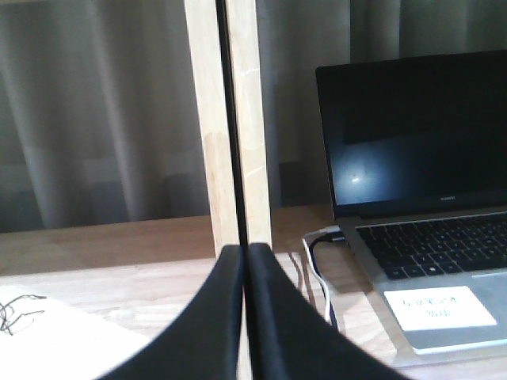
how long the paper near [436, 308] is?
A: 3.8 cm
B: 7.8 cm
C: 1.9 cm
B
